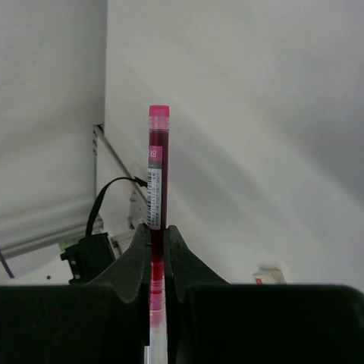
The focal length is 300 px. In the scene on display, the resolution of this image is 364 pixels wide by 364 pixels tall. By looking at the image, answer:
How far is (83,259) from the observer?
18.85 inches

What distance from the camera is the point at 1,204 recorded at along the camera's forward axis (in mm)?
763

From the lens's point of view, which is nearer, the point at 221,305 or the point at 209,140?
the point at 221,305

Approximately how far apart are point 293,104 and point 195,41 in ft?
0.498

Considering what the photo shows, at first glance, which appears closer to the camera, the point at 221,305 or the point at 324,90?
the point at 221,305

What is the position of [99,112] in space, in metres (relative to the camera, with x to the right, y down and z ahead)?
(-0.208, -0.175, 0.744)

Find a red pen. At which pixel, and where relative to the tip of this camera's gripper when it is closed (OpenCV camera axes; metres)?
(157, 174), offset (0.001, -0.026, -0.023)

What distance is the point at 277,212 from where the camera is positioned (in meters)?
0.307

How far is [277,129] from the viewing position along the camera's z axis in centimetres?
28.0

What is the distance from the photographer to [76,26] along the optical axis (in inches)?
23.02

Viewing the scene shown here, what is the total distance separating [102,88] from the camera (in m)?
0.703

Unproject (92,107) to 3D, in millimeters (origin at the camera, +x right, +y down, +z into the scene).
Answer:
(-219, -184, 724)

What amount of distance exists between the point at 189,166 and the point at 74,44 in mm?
397

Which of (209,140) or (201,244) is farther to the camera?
(201,244)

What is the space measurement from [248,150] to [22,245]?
0.847m

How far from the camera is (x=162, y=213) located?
0.131 m

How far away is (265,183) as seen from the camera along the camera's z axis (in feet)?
1.017

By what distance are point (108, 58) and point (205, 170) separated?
1.099 feet
